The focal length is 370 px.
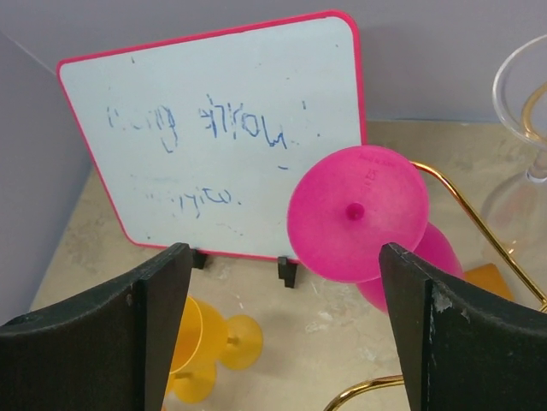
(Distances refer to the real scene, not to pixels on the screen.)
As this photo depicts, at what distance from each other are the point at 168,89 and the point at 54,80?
1.416 ft

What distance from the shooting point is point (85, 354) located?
73 millimetres

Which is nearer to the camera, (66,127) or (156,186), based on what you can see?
(156,186)

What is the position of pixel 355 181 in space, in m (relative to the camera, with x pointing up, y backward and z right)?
(0.013, -0.196, 0.044)

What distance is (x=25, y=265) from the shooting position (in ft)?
2.390

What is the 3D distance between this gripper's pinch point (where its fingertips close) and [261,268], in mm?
419

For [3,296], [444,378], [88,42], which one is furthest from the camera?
[3,296]

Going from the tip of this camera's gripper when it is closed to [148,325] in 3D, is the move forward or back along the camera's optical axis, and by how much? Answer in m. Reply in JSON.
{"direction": "back", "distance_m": 0.046}

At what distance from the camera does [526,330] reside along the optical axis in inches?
2.33

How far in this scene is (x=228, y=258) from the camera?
1.931 ft

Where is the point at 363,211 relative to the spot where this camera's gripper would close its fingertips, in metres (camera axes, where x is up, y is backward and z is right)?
(0.014, -0.041, 0.042)

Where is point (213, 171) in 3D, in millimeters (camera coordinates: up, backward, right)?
(44, -492, -79)

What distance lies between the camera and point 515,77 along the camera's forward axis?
17.7cm

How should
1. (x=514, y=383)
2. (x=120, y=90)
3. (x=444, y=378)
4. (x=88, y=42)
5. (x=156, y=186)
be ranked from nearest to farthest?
(x=514, y=383) → (x=444, y=378) → (x=120, y=90) → (x=156, y=186) → (x=88, y=42)

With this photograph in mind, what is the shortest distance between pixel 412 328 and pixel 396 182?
0.091m

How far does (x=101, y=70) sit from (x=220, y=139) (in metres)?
0.182

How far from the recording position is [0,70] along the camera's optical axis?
662mm

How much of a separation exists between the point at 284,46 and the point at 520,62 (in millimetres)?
243

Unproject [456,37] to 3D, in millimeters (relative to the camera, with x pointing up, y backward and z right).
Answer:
(190, -411, 208)

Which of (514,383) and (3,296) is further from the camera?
(3,296)

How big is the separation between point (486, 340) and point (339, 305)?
0.445 metres

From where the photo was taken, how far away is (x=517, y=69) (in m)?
0.178

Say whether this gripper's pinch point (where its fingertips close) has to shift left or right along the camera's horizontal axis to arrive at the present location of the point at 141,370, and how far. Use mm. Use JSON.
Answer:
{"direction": "left", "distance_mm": 40}

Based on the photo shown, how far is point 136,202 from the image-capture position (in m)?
0.584

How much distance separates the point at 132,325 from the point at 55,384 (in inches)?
1.17

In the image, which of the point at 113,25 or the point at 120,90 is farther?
the point at 113,25

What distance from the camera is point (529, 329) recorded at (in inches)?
2.38
